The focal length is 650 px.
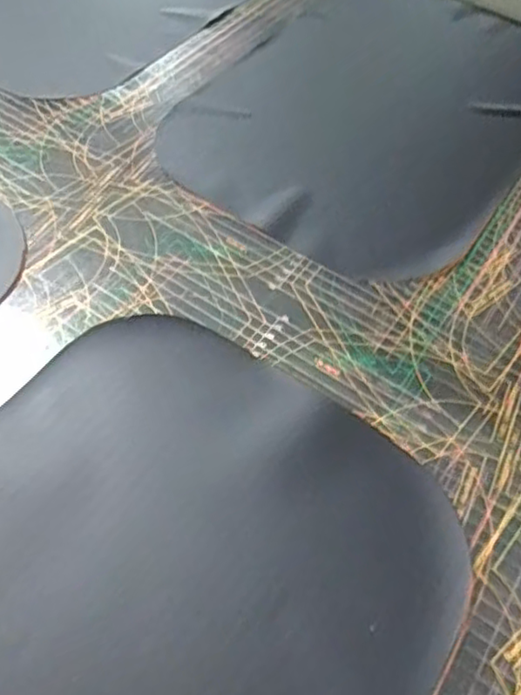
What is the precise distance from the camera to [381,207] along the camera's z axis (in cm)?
56.4

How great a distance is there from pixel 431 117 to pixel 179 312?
0.331 meters

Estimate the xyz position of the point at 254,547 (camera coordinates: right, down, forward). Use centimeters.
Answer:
(-0.3, 12.4, 41.7)

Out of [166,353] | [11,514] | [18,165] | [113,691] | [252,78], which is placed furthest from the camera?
[252,78]

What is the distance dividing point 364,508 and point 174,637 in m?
0.137

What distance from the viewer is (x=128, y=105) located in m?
0.632

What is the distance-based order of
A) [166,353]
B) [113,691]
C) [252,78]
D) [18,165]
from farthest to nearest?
1. [252,78]
2. [18,165]
3. [166,353]
4. [113,691]

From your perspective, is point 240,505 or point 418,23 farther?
point 418,23

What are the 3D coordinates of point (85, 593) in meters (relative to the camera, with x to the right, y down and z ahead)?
(-0.103, 0.145, 0.405)

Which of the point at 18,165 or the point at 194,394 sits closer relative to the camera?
the point at 194,394

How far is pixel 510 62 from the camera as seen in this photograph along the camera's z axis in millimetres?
689

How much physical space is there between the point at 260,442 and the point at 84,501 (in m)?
0.118

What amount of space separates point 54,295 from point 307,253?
20.6cm

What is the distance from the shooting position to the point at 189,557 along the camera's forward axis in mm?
414

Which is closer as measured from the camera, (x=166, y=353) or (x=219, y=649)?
(x=219, y=649)

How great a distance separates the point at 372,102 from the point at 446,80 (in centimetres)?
9.8

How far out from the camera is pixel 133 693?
380mm

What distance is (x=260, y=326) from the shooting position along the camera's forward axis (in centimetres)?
50.3

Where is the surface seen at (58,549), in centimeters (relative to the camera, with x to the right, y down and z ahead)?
(-12.3, 12.3, 41.7)

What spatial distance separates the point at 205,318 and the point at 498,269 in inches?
9.78

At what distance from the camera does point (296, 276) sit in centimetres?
52.9

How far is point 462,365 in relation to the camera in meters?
0.487

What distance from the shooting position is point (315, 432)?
456 millimetres
